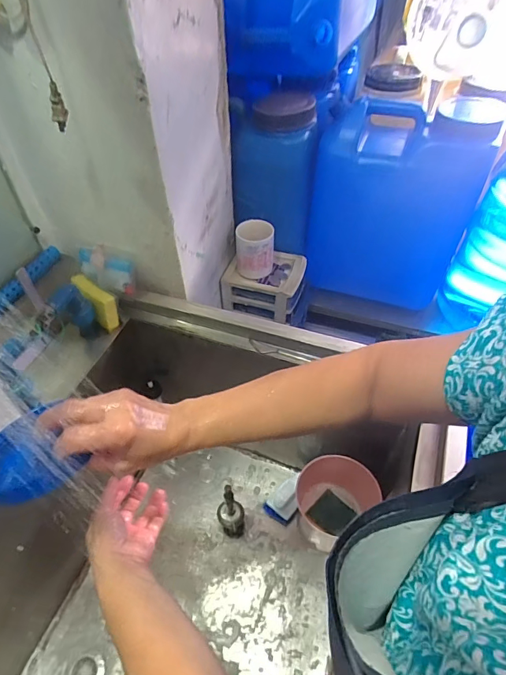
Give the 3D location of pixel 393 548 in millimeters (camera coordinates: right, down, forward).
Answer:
(103, 156, 290)

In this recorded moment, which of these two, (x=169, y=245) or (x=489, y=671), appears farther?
(x=169, y=245)

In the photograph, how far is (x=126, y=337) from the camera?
74.4 cm

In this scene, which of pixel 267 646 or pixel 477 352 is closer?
pixel 477 352

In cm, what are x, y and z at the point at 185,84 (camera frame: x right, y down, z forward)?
(-9.5, -34.6, 58.0)

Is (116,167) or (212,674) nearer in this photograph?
(212,674)

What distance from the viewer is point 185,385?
79.3 centimetres

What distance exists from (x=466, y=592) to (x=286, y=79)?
0.974 metres

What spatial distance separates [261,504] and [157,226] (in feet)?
2.025

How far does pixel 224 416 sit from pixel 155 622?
189 millimetres

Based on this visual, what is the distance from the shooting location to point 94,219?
2.209ft

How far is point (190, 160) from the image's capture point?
64.2 cm

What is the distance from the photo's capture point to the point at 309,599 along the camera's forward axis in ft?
2.457

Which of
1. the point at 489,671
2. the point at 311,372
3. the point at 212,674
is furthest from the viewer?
the point at 311,372

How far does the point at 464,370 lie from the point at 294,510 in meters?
0.607

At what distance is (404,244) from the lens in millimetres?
1019

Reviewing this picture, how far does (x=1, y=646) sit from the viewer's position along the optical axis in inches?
27.17

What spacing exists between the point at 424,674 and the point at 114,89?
62.5 centimetres

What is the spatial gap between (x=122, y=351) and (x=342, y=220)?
0.584 m

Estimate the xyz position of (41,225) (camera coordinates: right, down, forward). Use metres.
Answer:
(-0.374, -0.194, 0.705)

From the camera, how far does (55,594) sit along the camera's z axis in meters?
0.758

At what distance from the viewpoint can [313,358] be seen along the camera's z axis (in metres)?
0.654

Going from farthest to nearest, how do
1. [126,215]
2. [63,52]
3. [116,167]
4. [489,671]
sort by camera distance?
1. [126,215]
2. [116,167]
3. [63,52]
4. [489,671]
